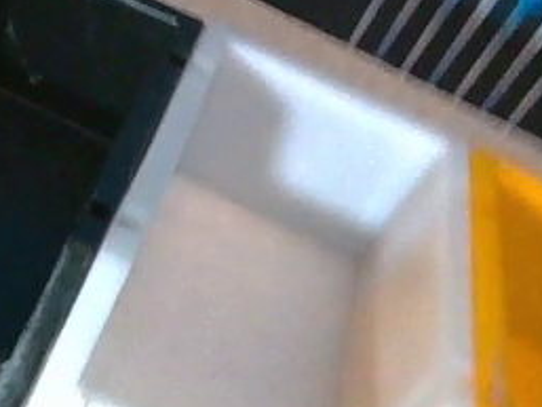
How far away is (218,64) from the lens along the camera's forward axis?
0.33 meters

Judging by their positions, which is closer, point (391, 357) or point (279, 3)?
point (391, 357)

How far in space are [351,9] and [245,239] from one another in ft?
0.68

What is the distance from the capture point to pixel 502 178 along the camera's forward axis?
0.36m

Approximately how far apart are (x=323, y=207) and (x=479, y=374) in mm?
132

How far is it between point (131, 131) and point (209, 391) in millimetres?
105

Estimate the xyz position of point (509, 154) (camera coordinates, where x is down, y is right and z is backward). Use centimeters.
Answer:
(-3.1, 14.1, -51.8)

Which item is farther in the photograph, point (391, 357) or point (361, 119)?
point (361, 119)

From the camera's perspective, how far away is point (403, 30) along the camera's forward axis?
0.52 meters

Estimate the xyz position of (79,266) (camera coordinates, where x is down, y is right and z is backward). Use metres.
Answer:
(0.018, -0.056, -0.239)

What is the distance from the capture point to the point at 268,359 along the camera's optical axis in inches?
13.46

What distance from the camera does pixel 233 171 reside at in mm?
382

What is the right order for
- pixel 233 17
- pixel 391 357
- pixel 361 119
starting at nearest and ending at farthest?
pixel 391 357 < pixel 361 119 < pixel 233 17

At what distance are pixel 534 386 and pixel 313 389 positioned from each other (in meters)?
0.11

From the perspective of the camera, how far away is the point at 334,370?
35.3 cm

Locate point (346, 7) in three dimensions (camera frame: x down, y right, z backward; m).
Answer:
(-0.124, 0.048, -0.521)

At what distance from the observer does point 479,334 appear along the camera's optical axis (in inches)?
11.15

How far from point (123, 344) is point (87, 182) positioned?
0.263 ft

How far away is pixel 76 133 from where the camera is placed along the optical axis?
1.236 ft

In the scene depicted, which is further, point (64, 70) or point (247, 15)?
point (247, 15)

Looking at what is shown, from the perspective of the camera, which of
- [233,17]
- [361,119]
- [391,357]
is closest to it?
[391,357]

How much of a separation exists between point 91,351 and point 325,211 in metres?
0.17

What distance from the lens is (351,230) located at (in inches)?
15.48
